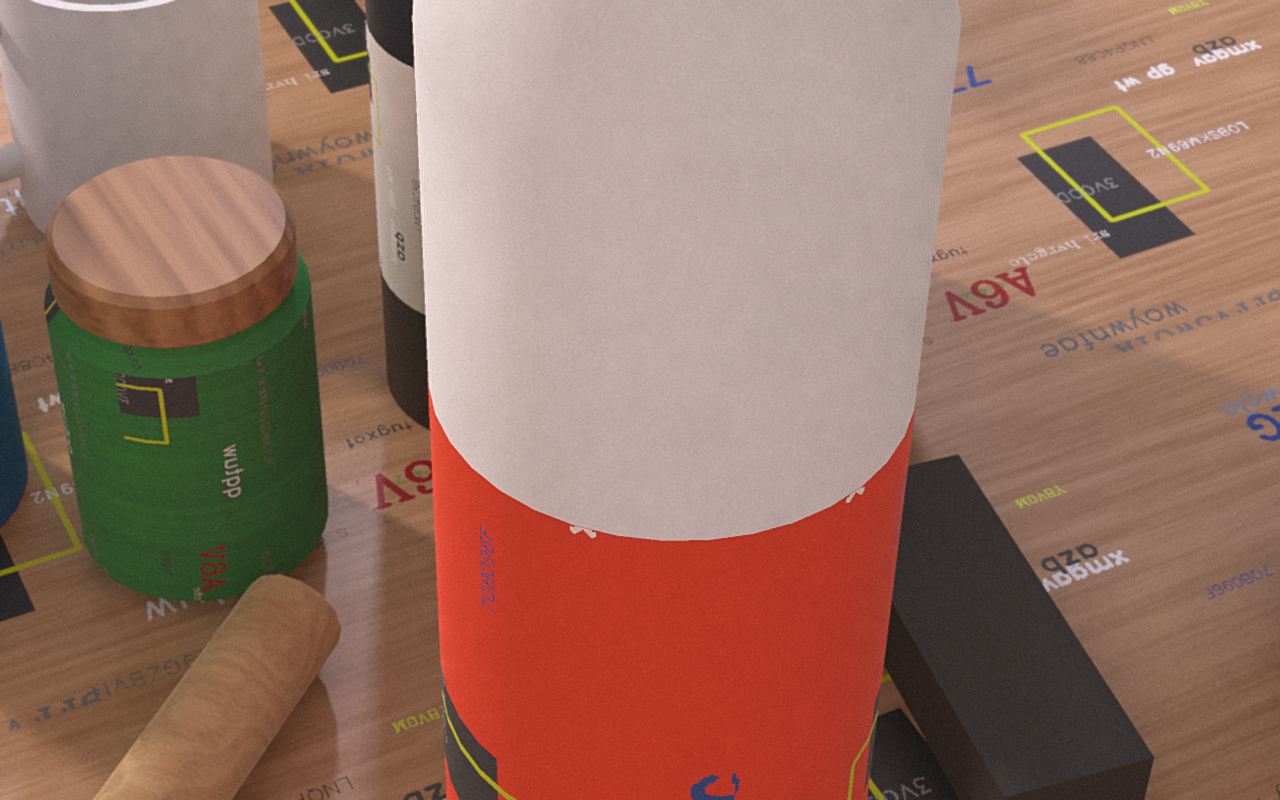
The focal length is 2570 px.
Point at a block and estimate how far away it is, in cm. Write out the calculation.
Position in the image: (997, 658)
Endpoints: (909, 708), (1059, 611)
Size in pixels = √((1059 - 909)² + (708 - 611)²) = 179 px
Physical size ≈ 4.2 cm
Depth = focal length × physical size / size in pixels = 2570 × 4.2 / 179 = 60.3 cm
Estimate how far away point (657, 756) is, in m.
0.468
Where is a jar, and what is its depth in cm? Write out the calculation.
Position in the image: (187, 376)
Endpoints: (154, 158), (227, 597)
Size in pixels = √((227 - 154)² + (597 - 158)²) = 445 px
Physical size ≈ 10.7 cm
Depth = focal length × physical size / size in pixels = 2570 × 10.7 / 445 = 61.8 cm
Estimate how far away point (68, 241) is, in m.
0.581
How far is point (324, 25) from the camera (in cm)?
82.5
